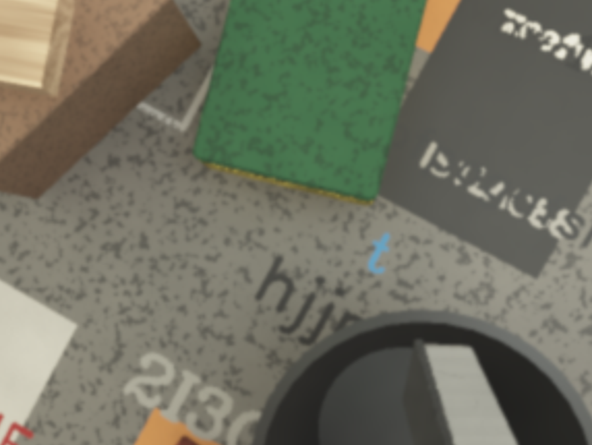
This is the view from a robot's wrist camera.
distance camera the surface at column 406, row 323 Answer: Roughly 246 mm from the viewpoint.
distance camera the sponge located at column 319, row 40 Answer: Roughly 296 mm from the viewpoint.
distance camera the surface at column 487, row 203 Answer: Roughly 322 mm from the viewpoint.
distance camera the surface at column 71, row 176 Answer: Roughly 329 mm from the viewpoint.
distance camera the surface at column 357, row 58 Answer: Roughly 295 mm from the viewpoint.
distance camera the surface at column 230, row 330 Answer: Roughly 324 mm from the viewpoint.
